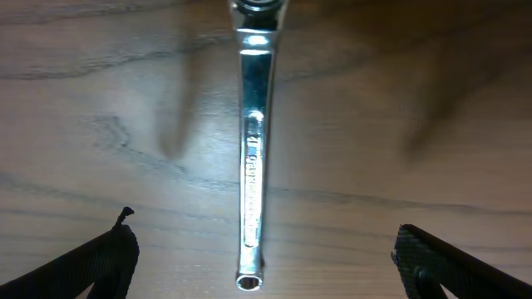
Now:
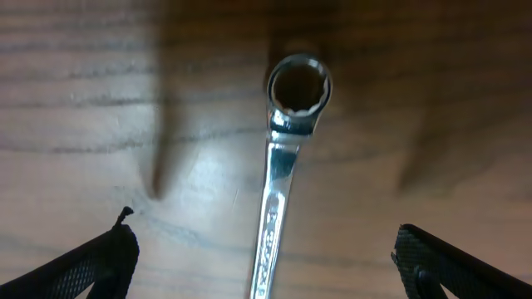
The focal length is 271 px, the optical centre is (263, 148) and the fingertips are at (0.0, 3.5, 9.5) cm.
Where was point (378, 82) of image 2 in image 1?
out of view
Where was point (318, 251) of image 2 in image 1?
[310, 184]
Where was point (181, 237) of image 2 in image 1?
[167, 172]
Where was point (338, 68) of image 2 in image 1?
out of view
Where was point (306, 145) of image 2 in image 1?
[283, 54]
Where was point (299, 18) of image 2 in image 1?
out of view
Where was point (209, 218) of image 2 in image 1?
[193, 148]
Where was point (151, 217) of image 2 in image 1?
[135, 149]
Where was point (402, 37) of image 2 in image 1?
out of view
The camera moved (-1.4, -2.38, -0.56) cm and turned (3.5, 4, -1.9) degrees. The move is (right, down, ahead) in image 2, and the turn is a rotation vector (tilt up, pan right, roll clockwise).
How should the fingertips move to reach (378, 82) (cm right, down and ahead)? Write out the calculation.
Same point in image 1: out of view, so can't triangulate
Depth by eye ≈ 8.5 cm
Right of the camera = (x - centre x) * depth / focal length = (378 - 263) * 8.5 / 271 = 3.6 cm
Down from the camera = (y - centre y) * depth / focal length = (82 - 148) * 8.5 / 271 = -2.1 cm
Offset = (right, down, depth) - fingertips = (3.6, -2.1, 8.5) - (0.0, 3.5, 9.5) = (3.6, -5.6, -1.0) cm
Between the fingers? no
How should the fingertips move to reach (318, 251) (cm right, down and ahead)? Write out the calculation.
Same point in image 1: (310, 184)
Lens distortion: small
Without the rotation = (310, 184) rotated by (-3.5, -4, 1.9) degrees = (290, 202)
Shift in y = 202 - 251 = -49 px
Pixels from centre = 202 - 148 = 54 px
Depth = (focal length * move down - pixels from centre * move ahead) / shift = (271 * (-2.38) - 54 * (-0.56)) / (-49) = (-644.98 - (-30.24)) / (-49) = -614.74 / (-49) = 12.5 cm
Right of the camera = (x - centre x) * depth / focal length = (318 - 263) * 12.5 / 271 = 2.5 cm
Down from the camera = (y - centre y) * depth / focal length = (251 - 148) * 12.5 / 271 = 4.8 cm
Offset = (right, down, depth) - fingertips = (2.5, 4.8, 12.5) - (0.0, 3.5, 9.5) = (2.5, 1.3, 3.0) cm
Between the fingers? no
